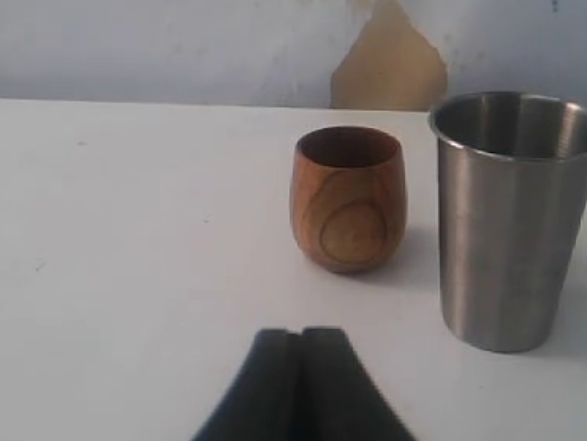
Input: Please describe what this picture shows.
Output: A small brown wooden cup and a taller silver metal cup stand on a white surface in front of a pale wall, with a dark gripper at the bottom edge.
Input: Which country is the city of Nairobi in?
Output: Nairobi is in Kenya.
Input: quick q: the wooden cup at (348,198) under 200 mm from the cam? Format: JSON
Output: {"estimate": false}
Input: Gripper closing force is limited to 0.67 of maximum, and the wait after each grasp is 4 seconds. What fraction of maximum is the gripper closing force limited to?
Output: 0.67 of maximum
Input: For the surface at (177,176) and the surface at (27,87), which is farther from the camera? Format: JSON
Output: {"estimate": "surface at (27,87)"}
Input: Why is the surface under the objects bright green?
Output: The surface isn't green; it is white.
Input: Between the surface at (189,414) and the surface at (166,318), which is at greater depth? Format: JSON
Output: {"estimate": "surface at (166,318)"}
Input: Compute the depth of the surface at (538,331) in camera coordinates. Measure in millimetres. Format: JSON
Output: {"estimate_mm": 430}
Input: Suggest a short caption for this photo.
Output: Two cups on a white table
